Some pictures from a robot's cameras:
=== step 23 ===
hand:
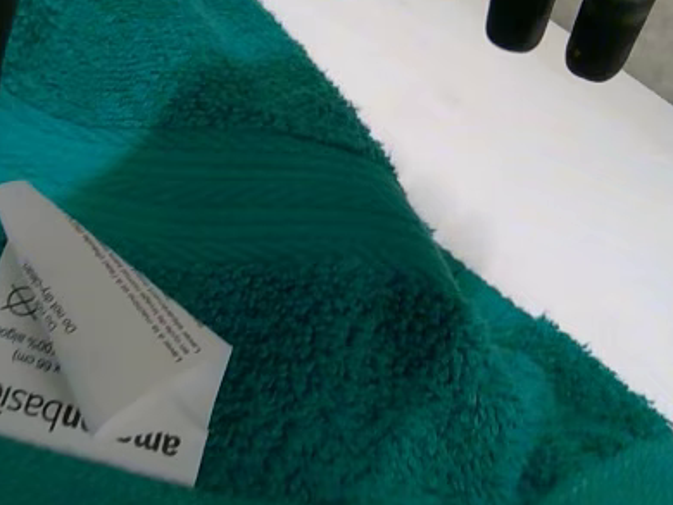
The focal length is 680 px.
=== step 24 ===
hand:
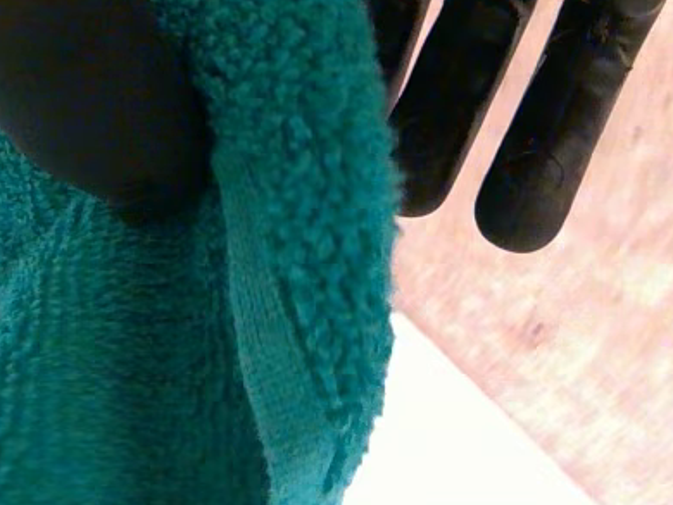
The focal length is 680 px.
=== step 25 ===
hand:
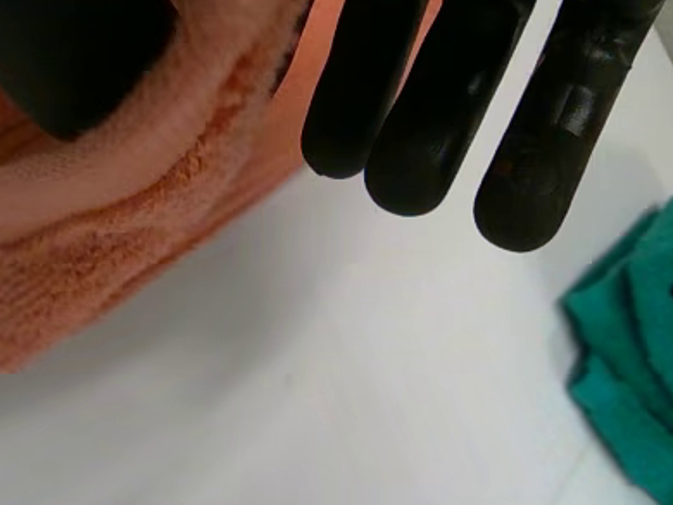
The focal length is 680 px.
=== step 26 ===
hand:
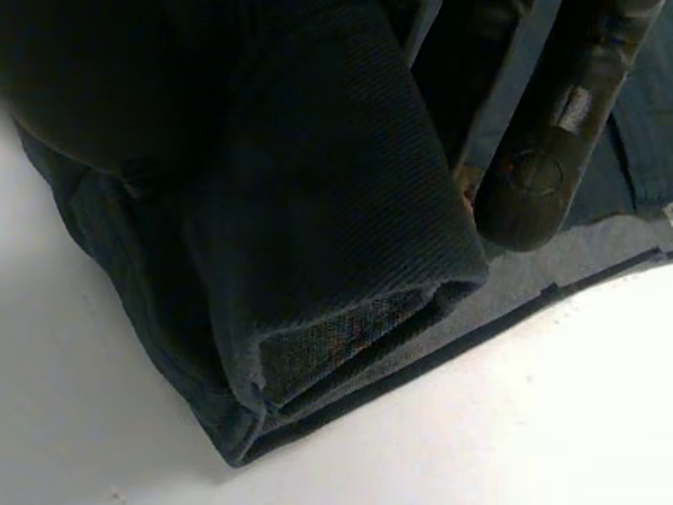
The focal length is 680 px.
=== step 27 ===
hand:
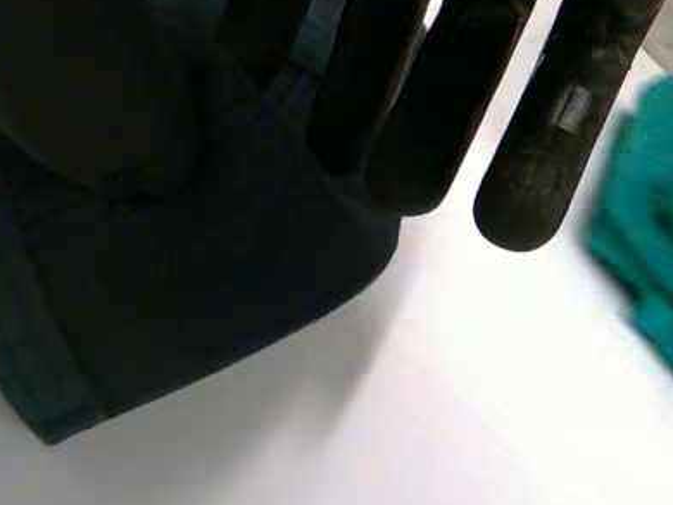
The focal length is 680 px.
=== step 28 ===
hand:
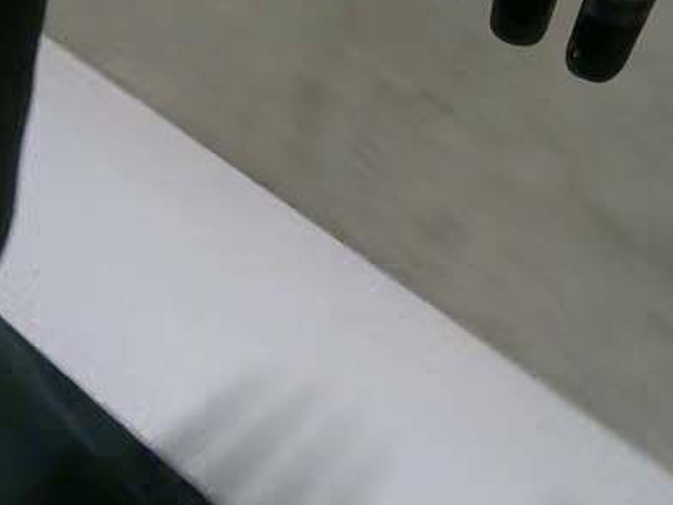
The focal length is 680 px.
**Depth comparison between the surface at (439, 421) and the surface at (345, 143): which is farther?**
The surface at (345, 143).

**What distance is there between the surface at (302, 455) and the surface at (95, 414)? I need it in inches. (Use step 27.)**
Approximately 2.0 inches.

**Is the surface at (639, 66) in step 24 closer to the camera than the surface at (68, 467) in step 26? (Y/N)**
N.

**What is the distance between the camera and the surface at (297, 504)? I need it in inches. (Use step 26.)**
Approximately 8.8 inches.

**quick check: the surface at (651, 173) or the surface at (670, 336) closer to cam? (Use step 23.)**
The surface at (670, 336).

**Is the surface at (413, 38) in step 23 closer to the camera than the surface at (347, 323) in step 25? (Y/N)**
N.

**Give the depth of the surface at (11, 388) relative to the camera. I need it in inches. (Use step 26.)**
Approximately 8.3 inches.

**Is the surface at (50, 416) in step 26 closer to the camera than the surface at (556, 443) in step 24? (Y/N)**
Y.

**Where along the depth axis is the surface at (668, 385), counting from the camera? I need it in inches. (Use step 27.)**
Approximately 11.2 inches.

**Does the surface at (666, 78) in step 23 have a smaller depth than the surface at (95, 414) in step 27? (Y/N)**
N.

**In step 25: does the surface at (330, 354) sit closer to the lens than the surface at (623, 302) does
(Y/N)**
Y.

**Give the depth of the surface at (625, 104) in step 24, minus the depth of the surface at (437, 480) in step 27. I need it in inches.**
13.2 inches.

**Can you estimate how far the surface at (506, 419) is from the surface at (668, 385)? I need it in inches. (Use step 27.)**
Approximately 4.3 inches.

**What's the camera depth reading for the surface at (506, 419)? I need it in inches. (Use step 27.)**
Approximately 8.4 inches.

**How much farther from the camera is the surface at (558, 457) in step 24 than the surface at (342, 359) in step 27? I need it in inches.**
15.1 inches.

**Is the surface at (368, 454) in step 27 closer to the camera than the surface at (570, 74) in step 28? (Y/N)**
Y.

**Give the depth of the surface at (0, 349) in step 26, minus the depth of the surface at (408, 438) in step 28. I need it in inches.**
-8.3 inches.

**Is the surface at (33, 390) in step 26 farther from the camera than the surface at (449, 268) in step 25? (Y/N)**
N.

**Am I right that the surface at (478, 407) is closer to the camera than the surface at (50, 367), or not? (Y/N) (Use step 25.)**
N.

